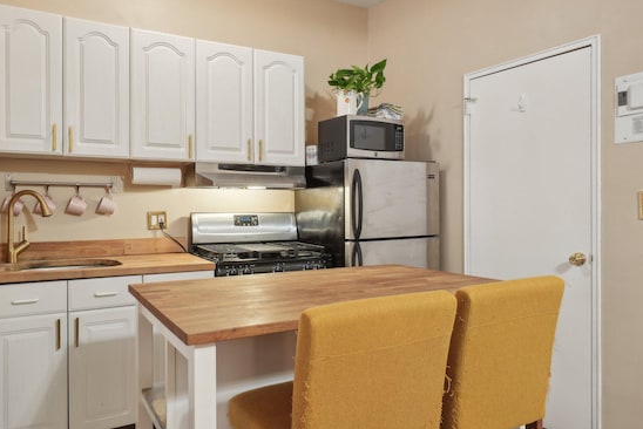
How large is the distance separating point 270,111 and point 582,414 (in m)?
2.54

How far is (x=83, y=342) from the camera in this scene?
235cm

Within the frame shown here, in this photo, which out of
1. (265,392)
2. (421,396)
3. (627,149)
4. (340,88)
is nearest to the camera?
(421,396)

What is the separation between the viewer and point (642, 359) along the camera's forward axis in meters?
2.22

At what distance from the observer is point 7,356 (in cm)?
219

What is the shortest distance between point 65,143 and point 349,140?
168 cm

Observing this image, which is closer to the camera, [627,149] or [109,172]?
[627,149]

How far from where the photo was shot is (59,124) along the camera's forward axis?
2.53 m

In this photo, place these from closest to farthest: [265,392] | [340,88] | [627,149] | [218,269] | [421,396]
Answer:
[421,396]
[265,392]
[627,149]
[218,269]
[340,88]

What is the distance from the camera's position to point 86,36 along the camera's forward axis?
259 centimetres

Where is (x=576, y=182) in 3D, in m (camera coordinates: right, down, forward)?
(1.34, -0.17, 2.50)

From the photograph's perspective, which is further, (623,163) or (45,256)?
(45,256)

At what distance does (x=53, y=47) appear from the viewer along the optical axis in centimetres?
251

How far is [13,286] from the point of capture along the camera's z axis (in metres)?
2.19

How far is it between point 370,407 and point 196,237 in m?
2.28

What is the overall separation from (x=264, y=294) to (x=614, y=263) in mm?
1804

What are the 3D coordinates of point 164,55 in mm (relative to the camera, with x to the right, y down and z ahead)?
(-953, -967, 2817)

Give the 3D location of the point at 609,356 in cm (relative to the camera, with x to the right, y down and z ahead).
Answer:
(143, 71, 235)

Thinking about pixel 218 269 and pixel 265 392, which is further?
pixel 218 269

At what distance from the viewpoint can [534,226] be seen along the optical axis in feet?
8.92

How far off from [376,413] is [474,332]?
14.1 inches

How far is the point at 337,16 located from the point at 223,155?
173 centimetres

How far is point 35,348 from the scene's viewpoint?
225 cm
